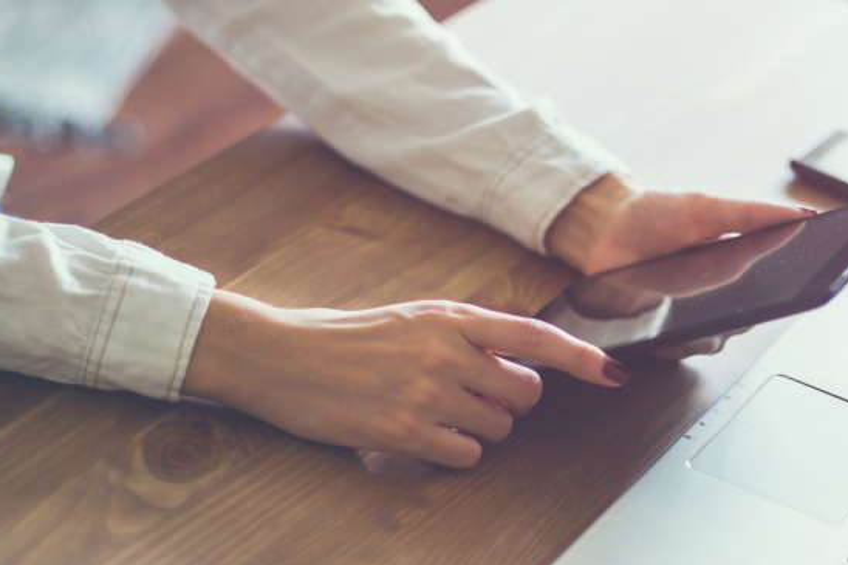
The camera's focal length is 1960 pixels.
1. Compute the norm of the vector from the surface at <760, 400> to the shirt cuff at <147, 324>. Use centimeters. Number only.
25.2
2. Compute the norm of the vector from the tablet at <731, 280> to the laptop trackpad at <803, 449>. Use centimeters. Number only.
7.7
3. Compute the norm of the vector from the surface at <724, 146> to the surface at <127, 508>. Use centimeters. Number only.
40.1
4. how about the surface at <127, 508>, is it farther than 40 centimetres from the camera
yes
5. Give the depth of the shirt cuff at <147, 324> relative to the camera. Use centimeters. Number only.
78.2
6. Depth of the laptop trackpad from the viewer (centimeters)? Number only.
79.1
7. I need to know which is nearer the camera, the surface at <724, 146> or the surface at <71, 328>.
surface at <71, 328>
